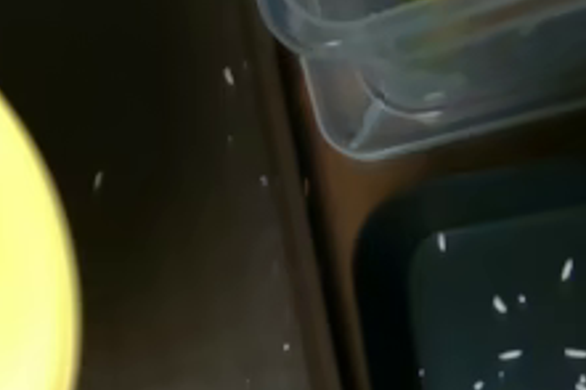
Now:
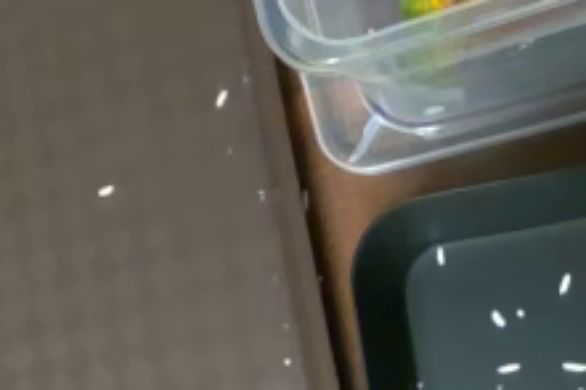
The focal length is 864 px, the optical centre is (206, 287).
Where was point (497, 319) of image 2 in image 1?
[498, 306]
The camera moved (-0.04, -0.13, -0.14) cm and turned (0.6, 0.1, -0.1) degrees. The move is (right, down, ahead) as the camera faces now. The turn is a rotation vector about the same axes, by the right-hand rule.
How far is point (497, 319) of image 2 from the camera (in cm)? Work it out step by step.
Same point in image 1: (498, 306)
Lens distortion: small
Without the rotation = (498, 306) rotated by (-0.6, -0.1, 0.1) degrees = (496, 316)
Shift in y = 316 - 319 = -3 px, too small to triangulate
Depth by eye ~ 28.3 cm
